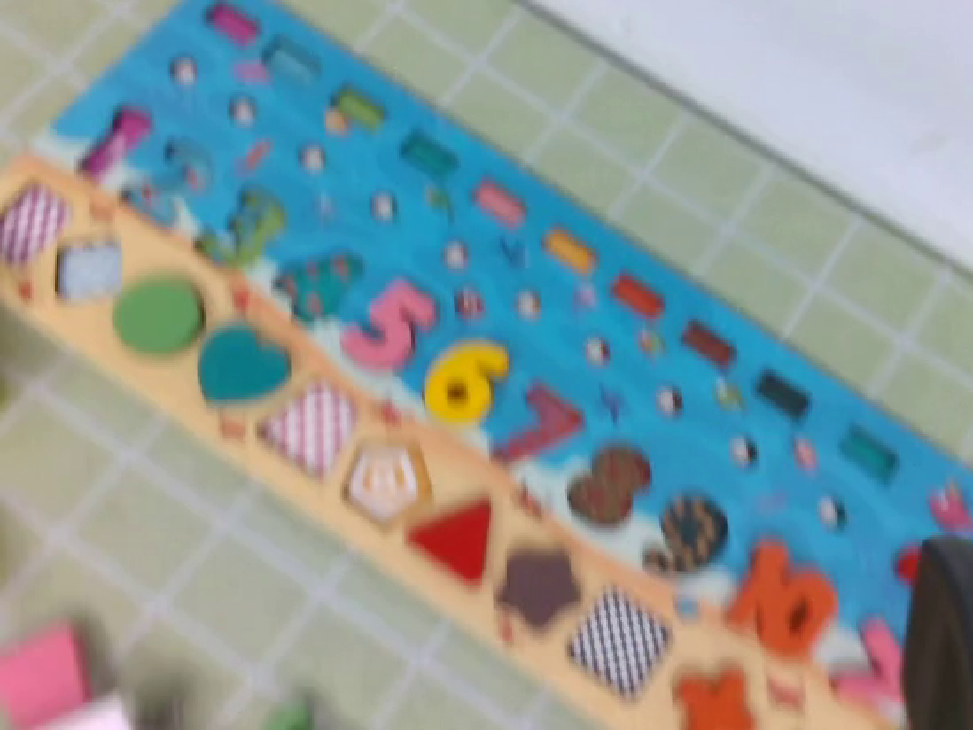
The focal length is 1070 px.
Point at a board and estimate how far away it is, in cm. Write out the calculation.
Pixel: (534, 341)
Opposite edges: (376, 560), (604, 224)
Size in pixels = sqrt((604 - 376)^2 + (560 - 224)^2) = 406 px
Real size: about 18.4 cm
Distance = focal length * real size / size in pixels = 1070 * 18.4 / 406 = 48.5 cm
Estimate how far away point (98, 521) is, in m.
0.431
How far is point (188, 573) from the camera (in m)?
0.431
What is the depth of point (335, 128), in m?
0.488
